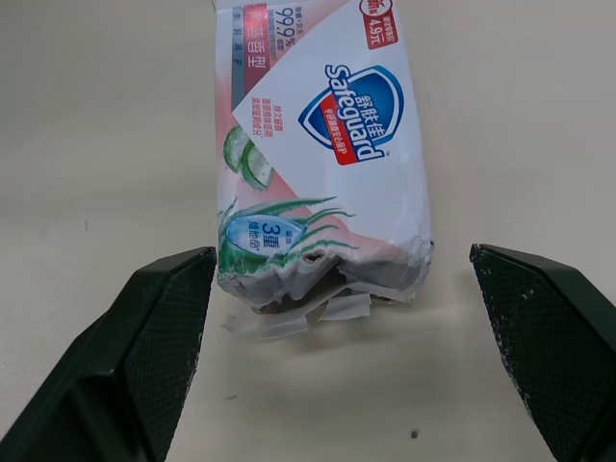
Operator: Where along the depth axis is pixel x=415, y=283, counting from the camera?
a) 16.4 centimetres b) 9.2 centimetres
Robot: b) 9.2 centimetres
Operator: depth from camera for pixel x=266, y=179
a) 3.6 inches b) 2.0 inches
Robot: a) 3.6 inches
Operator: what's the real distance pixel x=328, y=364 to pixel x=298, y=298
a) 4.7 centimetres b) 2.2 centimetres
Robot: b) 2.2 centimetres
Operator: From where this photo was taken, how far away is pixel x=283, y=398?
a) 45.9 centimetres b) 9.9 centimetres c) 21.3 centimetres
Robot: b) 9.9 centimetres
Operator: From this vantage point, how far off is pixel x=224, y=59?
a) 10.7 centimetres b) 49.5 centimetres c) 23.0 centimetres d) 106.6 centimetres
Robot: a) 10.7 centimetres
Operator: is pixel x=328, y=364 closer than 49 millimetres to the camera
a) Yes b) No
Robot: b) No
